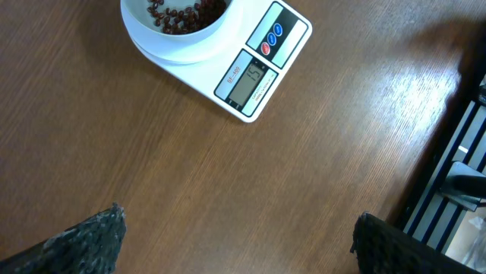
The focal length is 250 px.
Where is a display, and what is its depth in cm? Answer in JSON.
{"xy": [254, 73], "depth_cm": 30.8}
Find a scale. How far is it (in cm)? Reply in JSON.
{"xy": [233, 65], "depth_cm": 30.4}
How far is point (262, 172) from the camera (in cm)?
32.1
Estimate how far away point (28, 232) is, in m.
0.311
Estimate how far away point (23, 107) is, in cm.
31.8
